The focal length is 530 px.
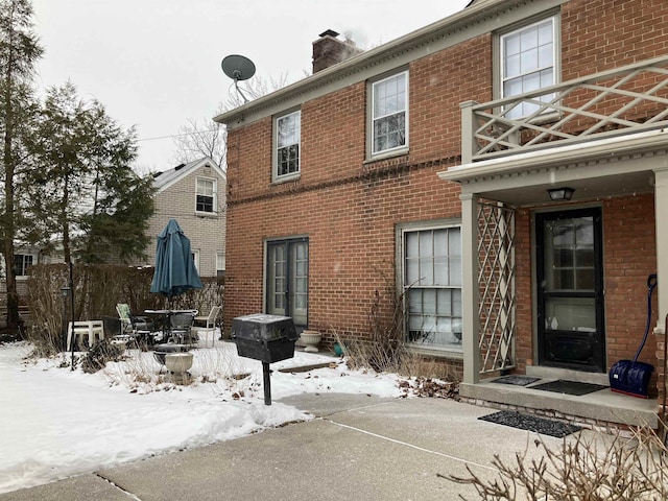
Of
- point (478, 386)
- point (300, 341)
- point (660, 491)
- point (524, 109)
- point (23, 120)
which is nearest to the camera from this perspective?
point (660, 491)

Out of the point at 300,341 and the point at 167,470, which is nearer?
the point at 167,470

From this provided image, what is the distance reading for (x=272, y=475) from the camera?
405cm

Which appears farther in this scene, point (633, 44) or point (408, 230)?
point (408, 230)

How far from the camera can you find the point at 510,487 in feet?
12.2

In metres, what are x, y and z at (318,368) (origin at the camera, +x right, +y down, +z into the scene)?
(-0.24, 1.86, 8.38)

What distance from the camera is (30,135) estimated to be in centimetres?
1436

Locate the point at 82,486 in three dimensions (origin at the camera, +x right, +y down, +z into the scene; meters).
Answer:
(-1.78, 1.68, 3.79)

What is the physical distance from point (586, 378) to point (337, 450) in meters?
3.70

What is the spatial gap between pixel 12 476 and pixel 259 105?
9.28 metres

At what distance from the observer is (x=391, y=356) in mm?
8383

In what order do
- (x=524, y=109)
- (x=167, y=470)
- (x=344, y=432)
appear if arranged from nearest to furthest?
(x=167, y=470) → (x=344, y=432) → (x=524, y=109)

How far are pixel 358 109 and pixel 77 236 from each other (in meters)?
10.9

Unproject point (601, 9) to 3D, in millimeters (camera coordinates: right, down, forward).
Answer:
(3431, -3083, 6848)

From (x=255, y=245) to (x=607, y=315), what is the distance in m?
7.33

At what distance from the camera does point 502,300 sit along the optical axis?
23.8ft

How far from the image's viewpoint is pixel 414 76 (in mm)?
8875

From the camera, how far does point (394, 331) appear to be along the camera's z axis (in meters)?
8.54

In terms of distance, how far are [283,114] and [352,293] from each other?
4.43 metres

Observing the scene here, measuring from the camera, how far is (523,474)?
2025 millimetres

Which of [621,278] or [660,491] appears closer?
[660,491]

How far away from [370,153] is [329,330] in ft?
10.9

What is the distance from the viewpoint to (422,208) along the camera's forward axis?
8500mm
